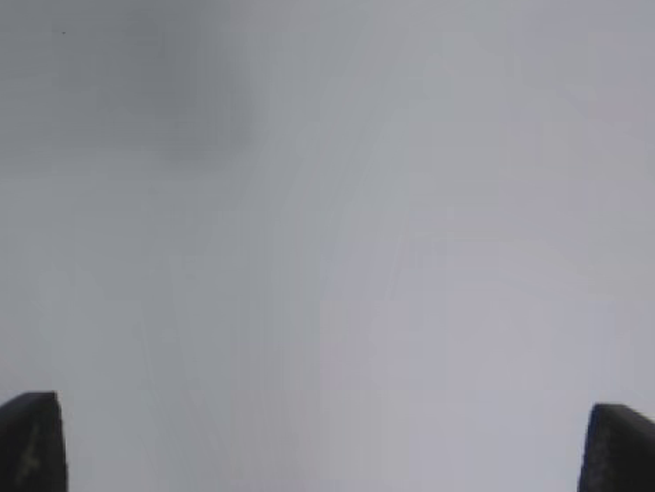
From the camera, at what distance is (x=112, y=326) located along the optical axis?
0.935ft

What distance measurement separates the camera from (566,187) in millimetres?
285

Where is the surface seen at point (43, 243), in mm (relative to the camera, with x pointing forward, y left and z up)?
(279, 112, 1)

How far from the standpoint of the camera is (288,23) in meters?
0.27

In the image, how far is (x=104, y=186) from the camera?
0.28 m

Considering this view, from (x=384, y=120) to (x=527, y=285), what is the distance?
0.296 feet

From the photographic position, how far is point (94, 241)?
28.0 centimetres

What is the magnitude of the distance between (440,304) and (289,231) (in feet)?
0.23

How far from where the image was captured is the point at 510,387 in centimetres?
29.8

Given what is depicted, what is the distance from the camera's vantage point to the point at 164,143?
276 millimetres

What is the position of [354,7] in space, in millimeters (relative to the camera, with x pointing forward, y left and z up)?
(270, -10, 90)

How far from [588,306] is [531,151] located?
7.0cm

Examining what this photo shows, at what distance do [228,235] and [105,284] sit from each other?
0.05 m

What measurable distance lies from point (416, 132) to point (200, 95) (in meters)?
0.09

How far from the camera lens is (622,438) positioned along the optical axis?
0.347ft

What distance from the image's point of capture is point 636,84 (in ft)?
0.92

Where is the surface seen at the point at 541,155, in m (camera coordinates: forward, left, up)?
(0.282, -0.085, 0.036)

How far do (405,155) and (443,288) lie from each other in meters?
0.06
